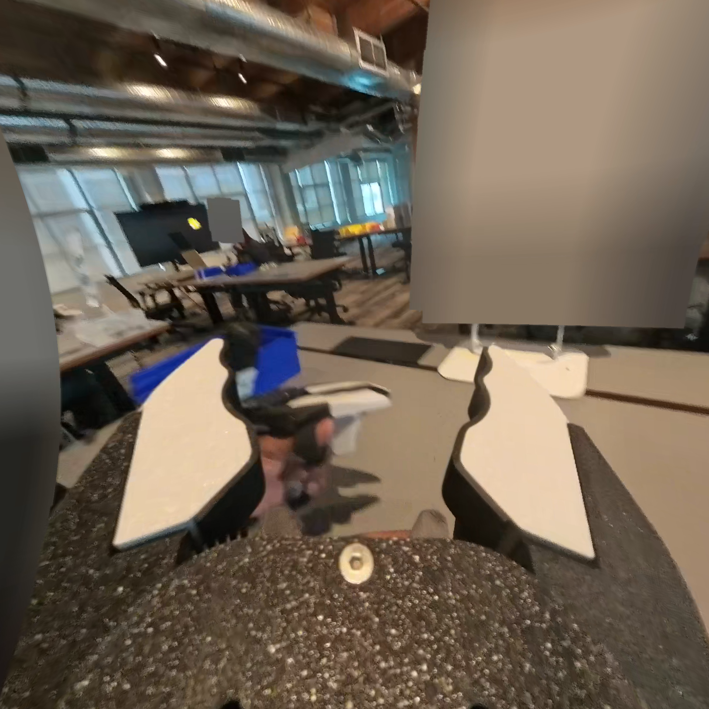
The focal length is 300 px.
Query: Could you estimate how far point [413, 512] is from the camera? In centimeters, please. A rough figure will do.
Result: 33cm.
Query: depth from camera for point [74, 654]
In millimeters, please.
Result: 42mm.
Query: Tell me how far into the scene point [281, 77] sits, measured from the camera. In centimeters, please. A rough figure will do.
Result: 446cm.
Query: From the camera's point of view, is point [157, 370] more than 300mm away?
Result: Yes.
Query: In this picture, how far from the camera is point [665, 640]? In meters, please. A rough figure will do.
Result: 0.04m.
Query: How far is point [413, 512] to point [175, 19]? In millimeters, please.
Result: 3444mm.
